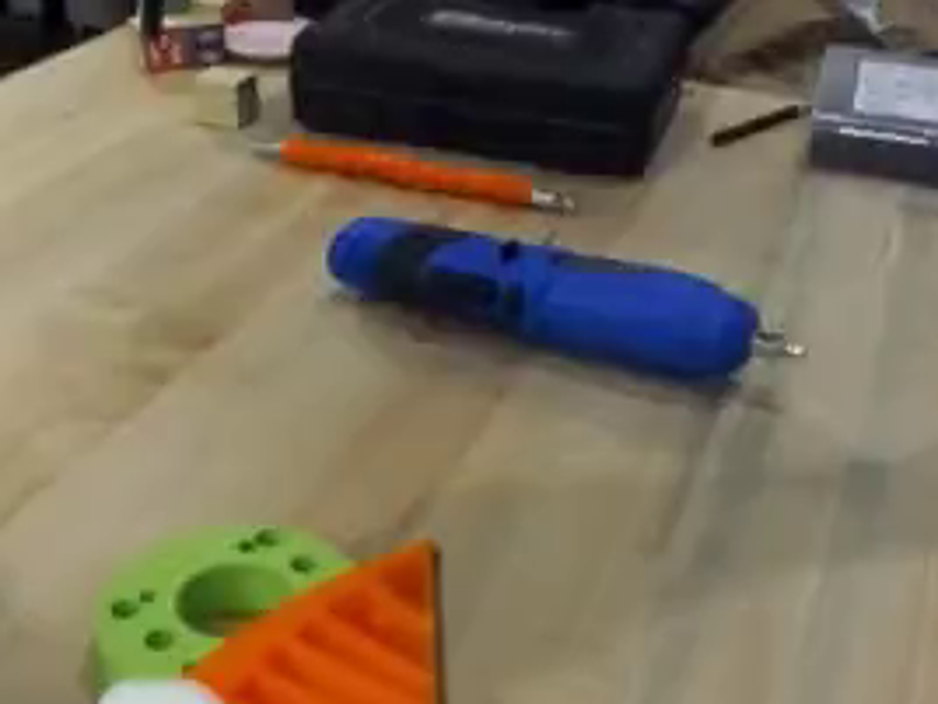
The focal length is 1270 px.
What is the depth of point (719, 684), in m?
0.416
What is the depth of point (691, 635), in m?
0.434
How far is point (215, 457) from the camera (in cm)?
50.8
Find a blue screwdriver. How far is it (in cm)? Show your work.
Location: (533, 281)
Endpoints: (332, 241), (780, 353)
Apparent size = sqrt((780 - 332)^2 + (353 - 241)^2) = 462 px
Real size ≈ 22.0 cm
Depth = focal length * real size / apparent size = 1270 * 22.0 / 462 = 60.5 cm
